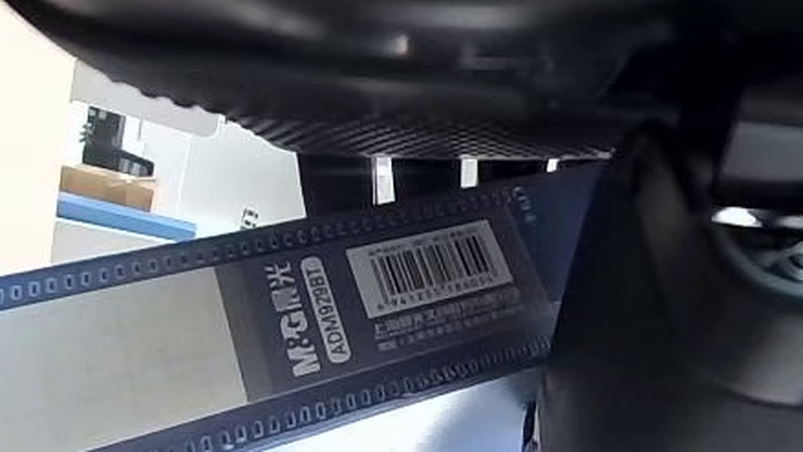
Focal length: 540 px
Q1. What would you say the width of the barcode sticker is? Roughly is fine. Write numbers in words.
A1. Eleven millimetres.

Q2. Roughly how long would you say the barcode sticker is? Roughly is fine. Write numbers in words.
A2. Twenty-four millimetres.

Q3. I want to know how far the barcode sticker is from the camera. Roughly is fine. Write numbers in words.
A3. Eighty-nine millimetres.

